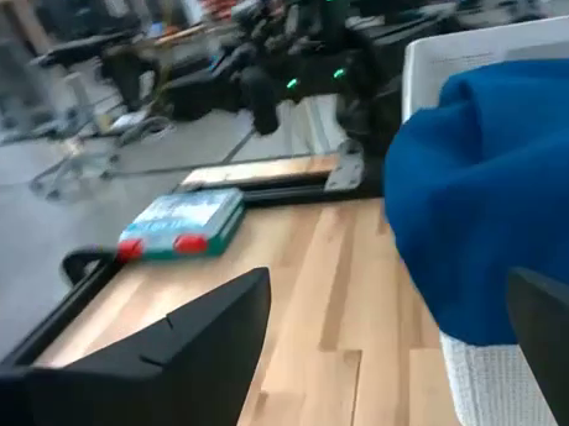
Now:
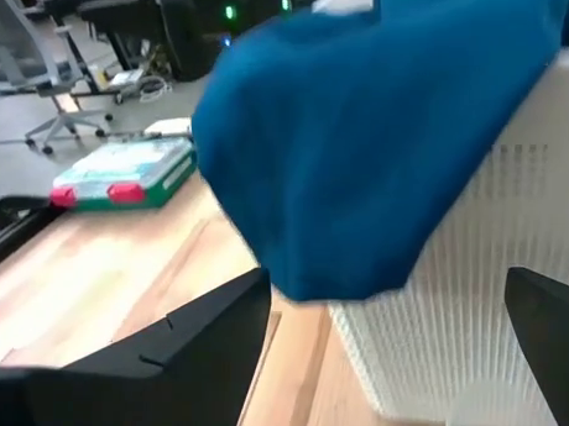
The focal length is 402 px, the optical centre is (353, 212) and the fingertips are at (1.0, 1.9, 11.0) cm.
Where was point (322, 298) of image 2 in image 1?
[495, 343]
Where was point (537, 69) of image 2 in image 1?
out of view
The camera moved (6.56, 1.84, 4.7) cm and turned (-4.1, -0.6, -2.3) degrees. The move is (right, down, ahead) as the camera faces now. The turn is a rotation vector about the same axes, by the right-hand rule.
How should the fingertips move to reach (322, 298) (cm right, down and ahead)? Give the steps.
Same point in image 1: (495, 343)
Lens distortion: small
Corrected for the turn = (495, 343) rotated by (4.1, 0.6, 2.3) degrees = (492, 318)
Shift in x = 492 − 322 = 170 px
Pixels from centre = 492 − 353 = 139 px
Depth = (focal length × move right − pixels from centre × move ahead) / shift = (402 × 6.56 − 139 × 4.7) / 170 = (2637.12 − 653.3) / 170 = 1983.82 / 170 = 11.7 cm
Right of the camera = (x − centre x) × depth / focal length = (322 − 353) × 11.7 / 402 = -0.9 cm
Down from the camera = (y − centre y) × depth / focal length = (298 − 212) × 11.7 / 402 = 2.5 cm
From the fingertips = (right, down, depth) − fingertips = (-0.9, 2.5, 11.7) − (1.0, 1.9, 11.0) = (-1.9, 0.6, 0.7) cm
Between the fingers? yes
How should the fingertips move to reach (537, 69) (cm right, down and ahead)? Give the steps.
Same point in image 1: out of view, so can't triangulate
Depth ≈ 9.8 cm
Right of the camera = (x − centre x) × depth / focal length = (537 − 353) × 9.8 / 402 = 4.5 cm
Down from the camera = (y − centre y) × depth / focal length = (69 − 212) × 9.8 / 402 = -3.5 cm
From the fingertips = (right, down, depth) − fingertips = (4.5, -3.5, 9.8) − (1.0, 1.9, 11.0) = (3.5, -5.4, -1.2) cm
Between the fingers? no
